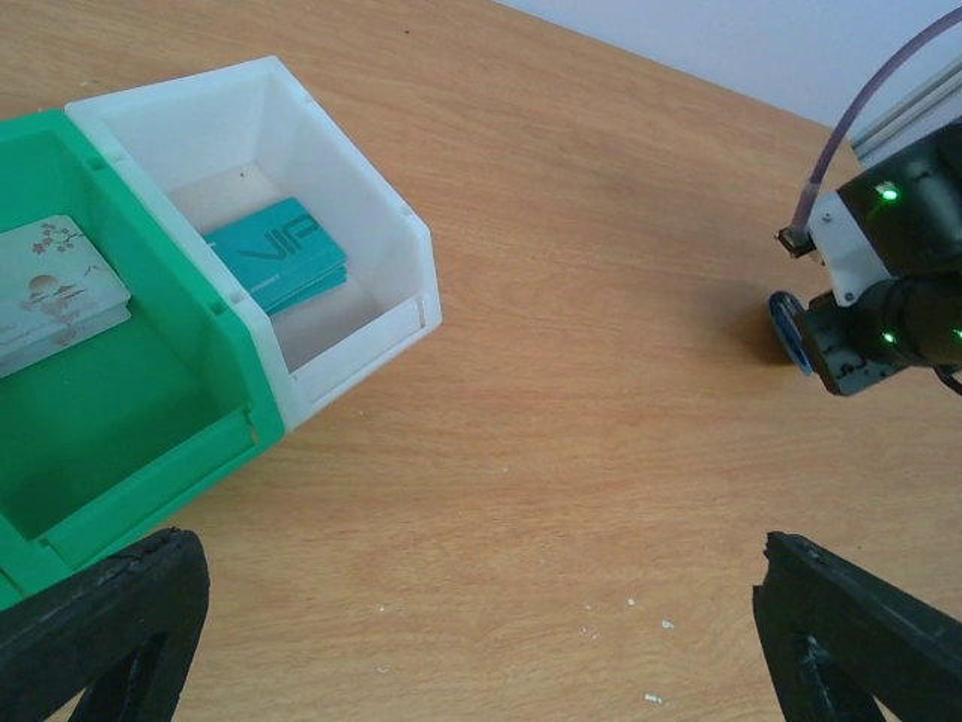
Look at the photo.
Question: Compute the position of the teal stack marked VIP relative to the camera in cm. Axis convention: x right, y down, z forward.
Answer: -12.0, -6.3, 35.6

